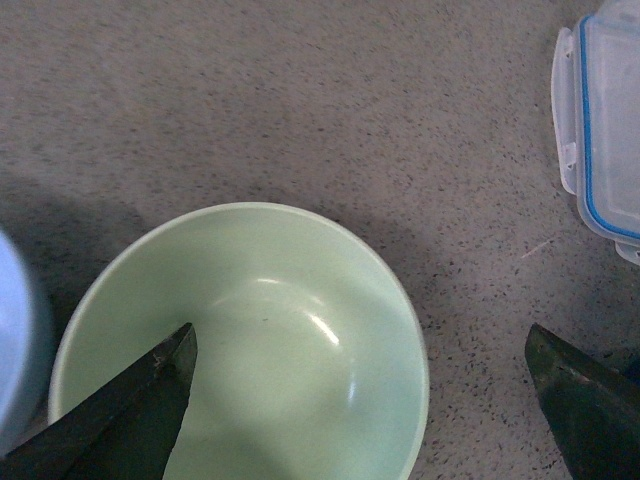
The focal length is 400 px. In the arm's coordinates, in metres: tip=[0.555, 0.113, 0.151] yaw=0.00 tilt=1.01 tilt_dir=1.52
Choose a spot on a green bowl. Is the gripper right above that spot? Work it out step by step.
Green bowl: at (310, 389)
Going straight down, the gripper lands at: (318, 387)
Error right in the image ~ -0.003 m
Error up in the image ~ 0.000 m
Image right, in the arm's axes = (cos(yaw), sin(yaw)) = (cos(0.00), sin(0.00)) = (1.000, 0.000)
Image up, in the arm's axes = (-sin(yaw), cos(yaw)) = (0.000, 1.000)
Move = error right * image right + error up * image up = -0.003 * (1.000, 0.000) + 0.000 * (0.000, 1.000) = (-0.003, 0.000) m
Goal = tip + move = (0.555, 0.113) + (-0.003, 0.000) = (0.552, 0.113) m
Length of the move = sqrt((-0.003)**2 + 0.000**2) = 0.003 m
Lined up (within 0.02 m)? 0.003 < 0.02, so yes
